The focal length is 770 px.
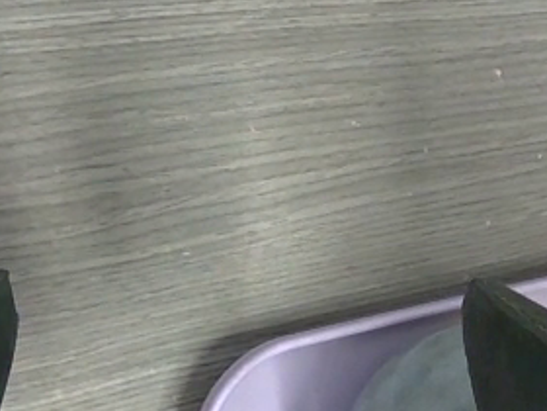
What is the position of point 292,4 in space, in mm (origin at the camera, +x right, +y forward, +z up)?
(6, 238, 62)

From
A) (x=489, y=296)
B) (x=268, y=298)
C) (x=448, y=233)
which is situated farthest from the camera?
(x=448, y=233)

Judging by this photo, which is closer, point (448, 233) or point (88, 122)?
point (88, 122)

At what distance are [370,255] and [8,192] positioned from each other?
0.12 metres

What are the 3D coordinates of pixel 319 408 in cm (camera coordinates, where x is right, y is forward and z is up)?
(1.5, 24.9, -6.5)

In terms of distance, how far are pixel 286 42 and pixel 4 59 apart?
8.4 cm

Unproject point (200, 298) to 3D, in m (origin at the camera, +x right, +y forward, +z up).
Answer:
(-0.022, 0.233, -0.028)

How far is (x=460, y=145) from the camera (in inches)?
10.54

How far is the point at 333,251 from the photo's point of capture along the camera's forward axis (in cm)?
25.0

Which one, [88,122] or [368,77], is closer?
[88,122]

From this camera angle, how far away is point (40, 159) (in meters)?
0.21

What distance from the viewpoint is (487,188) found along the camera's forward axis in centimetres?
27.4

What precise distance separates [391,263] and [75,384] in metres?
0.11

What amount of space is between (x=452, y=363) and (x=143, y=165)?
103mm

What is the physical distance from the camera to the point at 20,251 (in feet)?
0.69

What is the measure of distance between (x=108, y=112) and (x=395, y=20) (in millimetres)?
100

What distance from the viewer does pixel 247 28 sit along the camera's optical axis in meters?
0.23

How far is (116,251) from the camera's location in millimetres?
221

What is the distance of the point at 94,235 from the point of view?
21.8 cm

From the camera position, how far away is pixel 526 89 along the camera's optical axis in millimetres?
278

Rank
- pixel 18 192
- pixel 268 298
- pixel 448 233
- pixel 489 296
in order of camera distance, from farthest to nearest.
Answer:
1. pixel 448 233
2. pixel 268 298
3. pixel 18 192
4. pixel 489 296

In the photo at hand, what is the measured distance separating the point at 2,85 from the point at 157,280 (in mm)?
71

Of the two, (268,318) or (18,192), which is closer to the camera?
(18,192)
